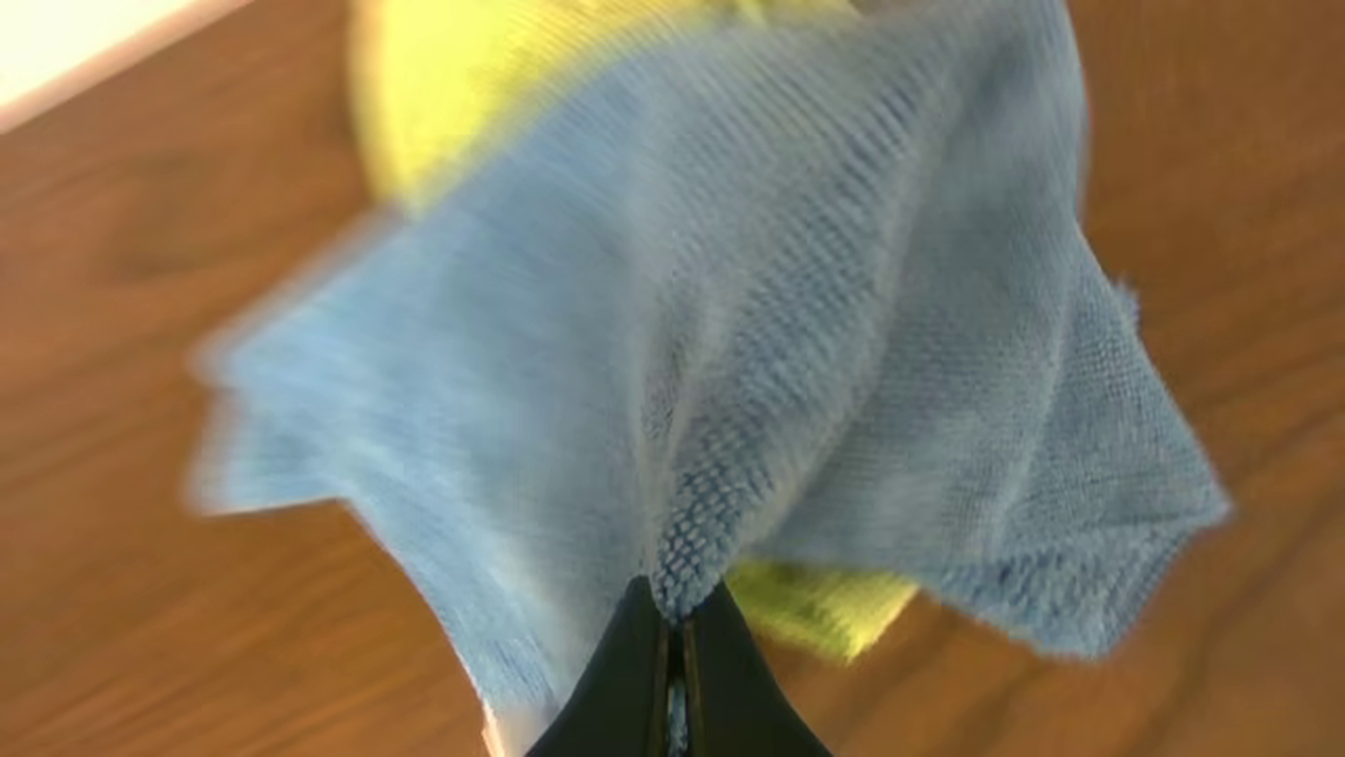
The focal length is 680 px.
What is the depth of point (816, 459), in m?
0.159
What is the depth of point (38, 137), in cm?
26.5
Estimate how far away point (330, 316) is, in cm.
20.9
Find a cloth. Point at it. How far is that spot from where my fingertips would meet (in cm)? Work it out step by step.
Where the fingertips would meet: at (664, 626), depth ≈ 9.5 cm
Cloth: at (768, 200), depth ≈ 17.0 cm
Forward = object depth − fingertip depth = 17.0 − 9.5 = 7.5 cm
Right of the fingertips ≈ 2.6 cm
Down from the fingertips ≈ -7.8 cm
Total distance = √(forward² + right² + down²) = √(7.5² + 2.6² + (-7.8)²) = 11.1 cm
